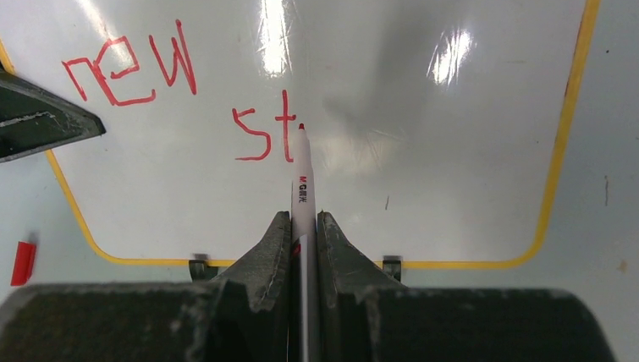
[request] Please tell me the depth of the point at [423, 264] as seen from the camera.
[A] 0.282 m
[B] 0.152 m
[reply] [A] 0.282 m
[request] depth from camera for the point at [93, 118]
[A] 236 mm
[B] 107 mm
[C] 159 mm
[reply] [A] 236 mm
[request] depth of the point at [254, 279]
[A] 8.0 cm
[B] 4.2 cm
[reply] [A] 8.0 cm
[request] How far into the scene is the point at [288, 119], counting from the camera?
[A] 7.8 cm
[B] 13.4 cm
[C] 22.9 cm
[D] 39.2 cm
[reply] [C] 22.9 cm
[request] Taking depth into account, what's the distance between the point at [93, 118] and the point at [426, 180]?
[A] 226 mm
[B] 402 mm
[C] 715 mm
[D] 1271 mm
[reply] [A] 226 mm
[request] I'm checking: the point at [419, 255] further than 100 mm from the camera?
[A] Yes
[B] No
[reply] [A] Yes
